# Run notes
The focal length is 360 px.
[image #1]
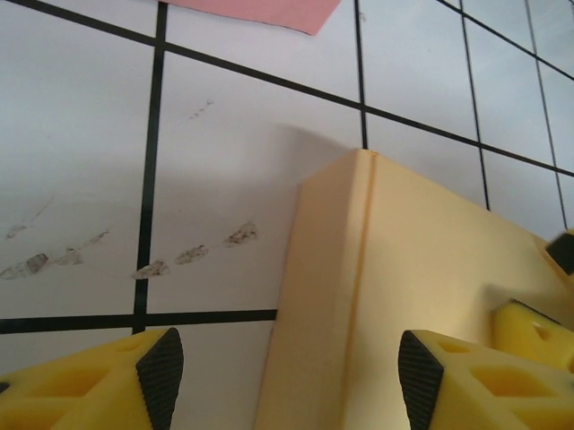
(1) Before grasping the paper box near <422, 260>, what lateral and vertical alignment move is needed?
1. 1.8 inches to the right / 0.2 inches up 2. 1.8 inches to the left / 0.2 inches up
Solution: 1. 1.8 inches to the right / 0.2 inches up
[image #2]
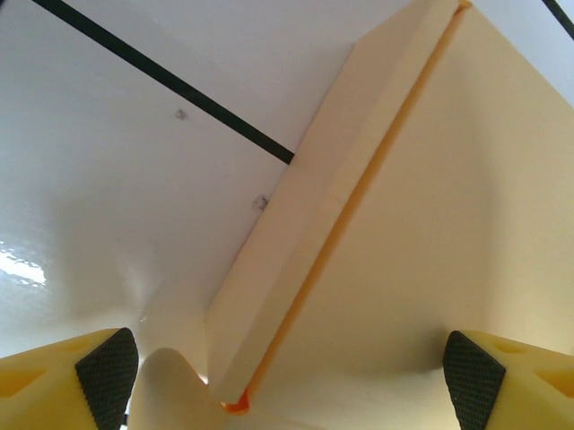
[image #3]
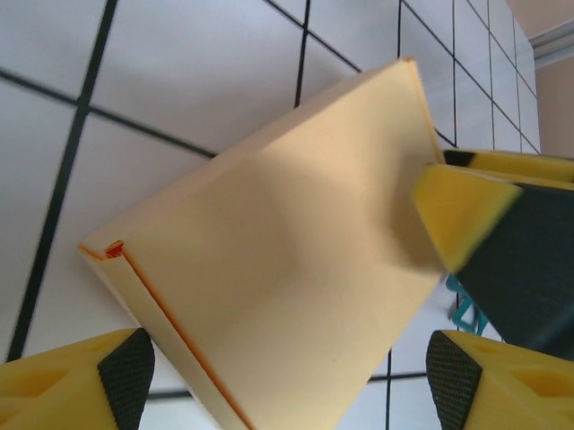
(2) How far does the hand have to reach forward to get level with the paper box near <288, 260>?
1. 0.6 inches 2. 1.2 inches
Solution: 2. 1.2 inches
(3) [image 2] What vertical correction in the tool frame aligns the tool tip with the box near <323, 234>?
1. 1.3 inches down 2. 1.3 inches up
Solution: 2. 1.3 inches up
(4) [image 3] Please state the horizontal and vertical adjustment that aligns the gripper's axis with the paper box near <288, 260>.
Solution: 0.0 inches to the left / 0.3 inches up
